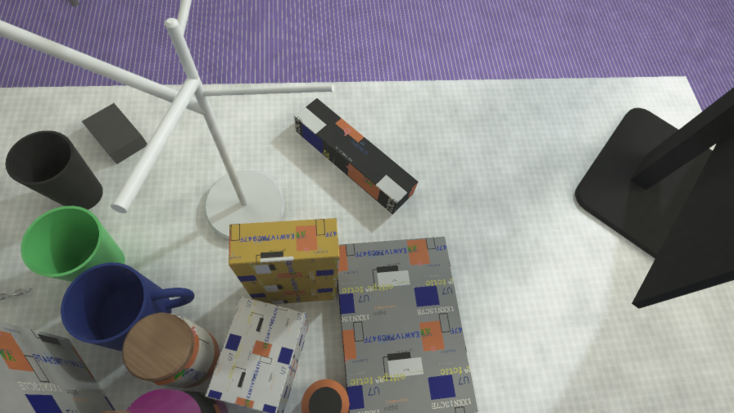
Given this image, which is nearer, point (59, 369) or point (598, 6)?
point (59, 369)

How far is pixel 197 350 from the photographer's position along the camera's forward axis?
1.382 feet

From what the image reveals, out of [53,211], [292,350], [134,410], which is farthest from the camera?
[53,211]

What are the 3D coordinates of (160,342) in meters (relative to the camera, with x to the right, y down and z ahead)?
(-0.186, 0.123, 0.404)

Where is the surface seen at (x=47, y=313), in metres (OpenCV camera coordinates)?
(-0.368, 0.123, 0.514)

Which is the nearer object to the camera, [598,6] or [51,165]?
[51,165]

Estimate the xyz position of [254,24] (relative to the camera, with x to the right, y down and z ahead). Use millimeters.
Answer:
(-423, -682, 1677)

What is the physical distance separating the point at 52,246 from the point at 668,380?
736 millimetres

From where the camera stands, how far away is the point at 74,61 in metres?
0.354

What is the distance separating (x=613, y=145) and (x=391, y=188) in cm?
35.7

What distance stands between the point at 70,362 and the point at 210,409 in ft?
0.558

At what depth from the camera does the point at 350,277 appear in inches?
21.13

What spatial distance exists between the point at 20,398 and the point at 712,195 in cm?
63.9

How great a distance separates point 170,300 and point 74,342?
116 millimetres

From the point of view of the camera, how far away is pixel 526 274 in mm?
584

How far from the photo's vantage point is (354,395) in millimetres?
485

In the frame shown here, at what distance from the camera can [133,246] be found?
0.554 meters

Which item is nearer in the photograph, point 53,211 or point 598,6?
point 53,211

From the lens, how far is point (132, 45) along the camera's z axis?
5.219 feet

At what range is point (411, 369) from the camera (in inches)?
19.69

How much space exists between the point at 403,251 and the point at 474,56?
4.467 ft

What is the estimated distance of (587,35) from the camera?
180.5 centimetres

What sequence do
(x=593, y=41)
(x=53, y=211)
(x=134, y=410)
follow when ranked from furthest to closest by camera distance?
(x=593, y=41) > (x=53, y=211) > (x=134, y=410)
